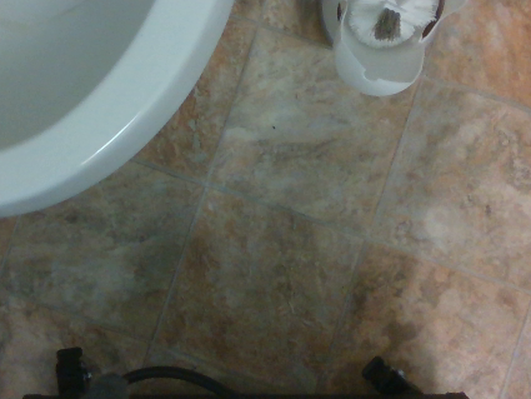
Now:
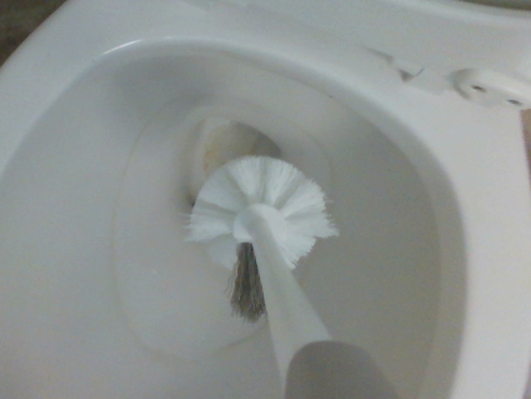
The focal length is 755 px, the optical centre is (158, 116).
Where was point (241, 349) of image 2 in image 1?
[72, 12]
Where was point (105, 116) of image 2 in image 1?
out of view
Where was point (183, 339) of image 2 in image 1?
[26, 10]
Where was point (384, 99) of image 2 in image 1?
out of view
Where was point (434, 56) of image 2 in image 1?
out of view
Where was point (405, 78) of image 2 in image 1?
out of view
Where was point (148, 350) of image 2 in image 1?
out of view
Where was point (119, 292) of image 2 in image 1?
out of view
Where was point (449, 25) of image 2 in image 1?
out of view
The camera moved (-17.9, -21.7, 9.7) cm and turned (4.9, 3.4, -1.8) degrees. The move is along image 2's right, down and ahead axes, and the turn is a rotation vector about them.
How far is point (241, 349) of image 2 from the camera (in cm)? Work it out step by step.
In image 1: (72, 12)
Lens distortion: small
Without the rotation = (72, 12) rotated by (-4.9, -3.4, 1.8) degrees = (29, 73)
Shift in y = 73 - 349 = -276 px
Pixels from centre = 73 - 116 = -43 px
Depth = (focal length * move down - pixels from centre * move ahead) / shift = (755 * (-21.7) - (-43) * 9.7) / (-276) = (-16383.5 - (-417.1)) / (-276) = -15966.4 / (-276) = 57.8 cm
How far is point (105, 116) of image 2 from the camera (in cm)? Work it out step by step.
In image 1: out of view, so can't triangulate
Depth by eye ≈ 55.0 cm
